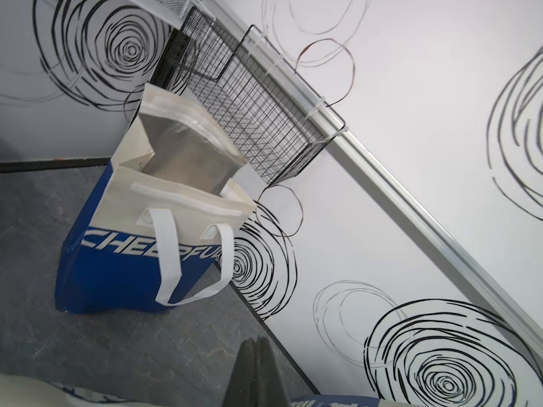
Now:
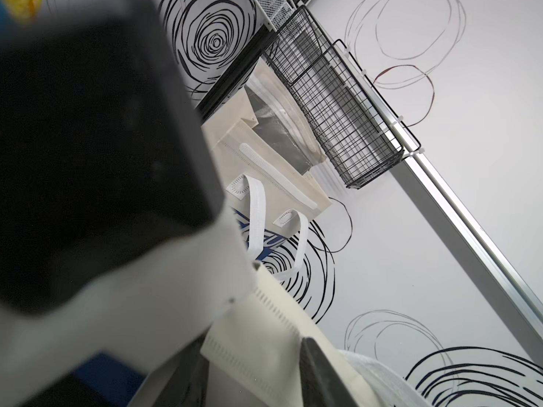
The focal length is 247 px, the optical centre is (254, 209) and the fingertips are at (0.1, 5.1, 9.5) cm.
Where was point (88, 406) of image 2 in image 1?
out of view
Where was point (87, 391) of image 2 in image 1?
out of view
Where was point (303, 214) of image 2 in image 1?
[227, 224]
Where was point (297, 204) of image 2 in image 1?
[218, 218]
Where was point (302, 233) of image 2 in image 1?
[225, 244]
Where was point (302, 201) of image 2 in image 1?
[222, 214]
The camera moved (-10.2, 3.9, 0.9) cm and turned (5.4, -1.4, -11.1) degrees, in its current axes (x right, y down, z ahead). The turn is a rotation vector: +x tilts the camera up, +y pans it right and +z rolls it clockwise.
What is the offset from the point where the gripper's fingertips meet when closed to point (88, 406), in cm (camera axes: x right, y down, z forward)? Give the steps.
Match in image 1: out of view, so can't triangulate
Depth ≈ 8.1 cm
Right of the camera ≈ -5.5 cm
Down from the camera ≈ 6.1 cm
Offset = (right, down, depth) - fingertips = (-5.5, 6.1, 8.1) - (0.1, 5.1, 9.5) = (-5.6, 1.0, -1.4) cm
Between the fingers? no
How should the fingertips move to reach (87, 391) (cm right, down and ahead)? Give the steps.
Match in image 1: out of view, so can't triangulate
Depth ≈ 8.4 cm
Right of the camera ≈ -5.7 cm
Down from the camera ≈ 5.8 cm
Offset = (right, down, depth) - fingertips = (-5.7, 5.8, 8.4) - (0.1, 5.1, 9.5) = (-5.8, 0.7, -1.1) cm
Between the fingers? no
